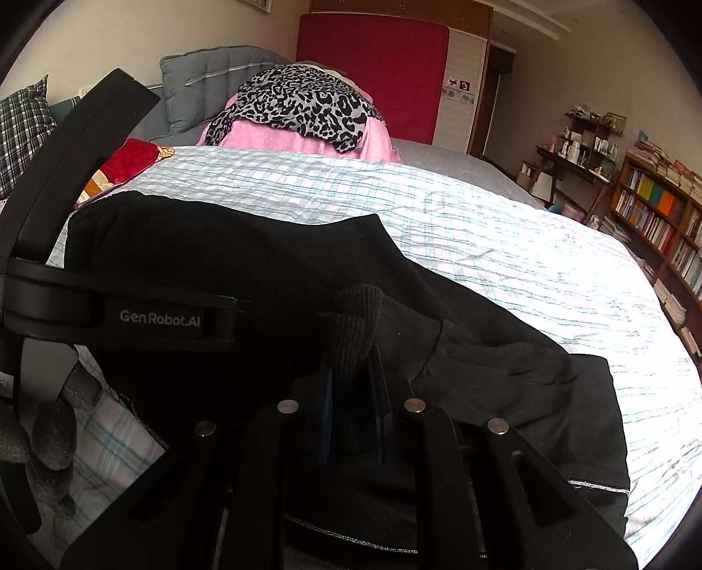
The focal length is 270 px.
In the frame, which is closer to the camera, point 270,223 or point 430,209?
point 270,223

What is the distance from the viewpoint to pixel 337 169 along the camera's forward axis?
0.49m

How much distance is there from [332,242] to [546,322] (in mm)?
258

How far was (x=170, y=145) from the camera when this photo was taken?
0.89 meters

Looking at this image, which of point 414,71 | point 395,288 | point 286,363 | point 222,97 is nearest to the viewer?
point 286,363

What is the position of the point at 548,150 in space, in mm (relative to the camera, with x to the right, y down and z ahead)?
(2352, -1600, 2184)

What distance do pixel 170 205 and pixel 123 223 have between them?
65 millimetres

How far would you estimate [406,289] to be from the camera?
0.23 metres

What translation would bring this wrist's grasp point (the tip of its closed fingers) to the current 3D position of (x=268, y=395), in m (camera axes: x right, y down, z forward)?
(-0.047, 0.026, 0.012)

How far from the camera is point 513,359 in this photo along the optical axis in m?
0.16

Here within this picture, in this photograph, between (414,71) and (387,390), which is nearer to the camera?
(387,390)

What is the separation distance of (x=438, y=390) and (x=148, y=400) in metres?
0.18

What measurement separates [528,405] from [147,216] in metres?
0.40

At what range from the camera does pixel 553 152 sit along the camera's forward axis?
2.11 metres

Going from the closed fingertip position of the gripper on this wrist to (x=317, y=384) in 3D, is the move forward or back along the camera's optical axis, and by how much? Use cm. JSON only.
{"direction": "back", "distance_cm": 4.0}

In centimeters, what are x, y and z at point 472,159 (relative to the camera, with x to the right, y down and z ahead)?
(112.4, -114.6, 204.9)

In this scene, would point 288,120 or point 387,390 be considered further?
point 288,120

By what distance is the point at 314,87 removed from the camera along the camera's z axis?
2.667 ft

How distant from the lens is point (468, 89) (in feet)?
8.78

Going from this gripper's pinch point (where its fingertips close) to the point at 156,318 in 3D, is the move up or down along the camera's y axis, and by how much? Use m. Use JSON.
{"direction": "up", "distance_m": 0.027}

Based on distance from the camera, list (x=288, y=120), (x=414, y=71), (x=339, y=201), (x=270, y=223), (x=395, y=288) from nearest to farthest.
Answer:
(x=395, y=288), (x=270, y=223), (x=339, y=201), (x=288, y=120), (x=414, y=71)

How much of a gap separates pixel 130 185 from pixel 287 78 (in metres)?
0.86

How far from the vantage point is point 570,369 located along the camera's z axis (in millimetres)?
151

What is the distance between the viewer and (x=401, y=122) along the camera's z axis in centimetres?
277.9

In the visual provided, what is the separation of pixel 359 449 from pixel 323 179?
1.468 feet

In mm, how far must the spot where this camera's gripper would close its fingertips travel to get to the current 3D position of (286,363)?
50

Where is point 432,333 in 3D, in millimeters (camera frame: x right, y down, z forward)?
(55, 30, 167)
